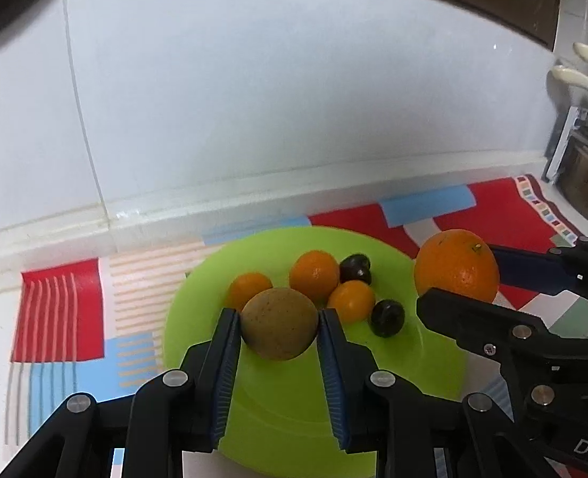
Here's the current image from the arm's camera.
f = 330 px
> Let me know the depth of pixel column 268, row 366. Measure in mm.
I'd estimate 211 mm.
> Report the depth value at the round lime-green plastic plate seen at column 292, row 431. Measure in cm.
It's about 17.1 cm away.
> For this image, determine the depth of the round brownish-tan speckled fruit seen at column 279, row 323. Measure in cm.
It's 10.4 cm away.
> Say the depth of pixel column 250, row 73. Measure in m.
0.234 m or so.
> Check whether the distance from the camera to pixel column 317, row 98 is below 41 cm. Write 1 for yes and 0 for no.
1
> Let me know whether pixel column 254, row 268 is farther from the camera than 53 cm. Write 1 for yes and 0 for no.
0
